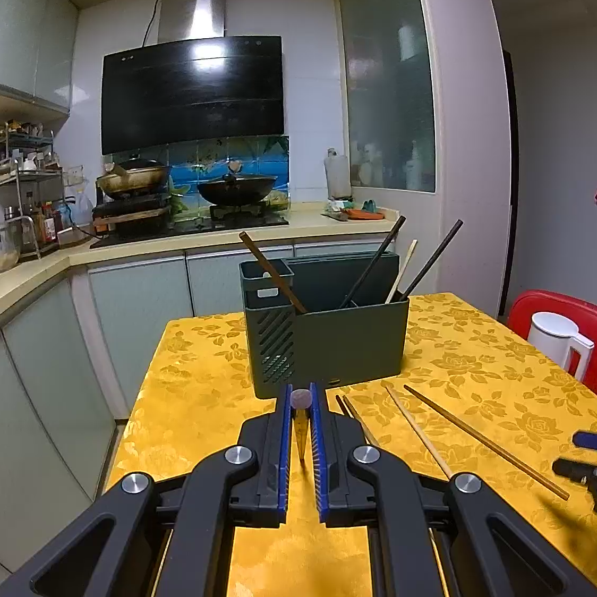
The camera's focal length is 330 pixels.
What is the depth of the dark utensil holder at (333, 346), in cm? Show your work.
Actual span ≈ 17.0 cm
Edge pixels: (321, 256), (334, 386)
Span in the image = √((334 - 321)² + (386 - 256)²) = 131 px
Depth = focal length × actual span / span in the image = 330 × 17.0 / 131 = 42.8 cm
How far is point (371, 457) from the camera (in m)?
0.08
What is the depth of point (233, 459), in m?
0.08
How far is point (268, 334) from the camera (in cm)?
38.1
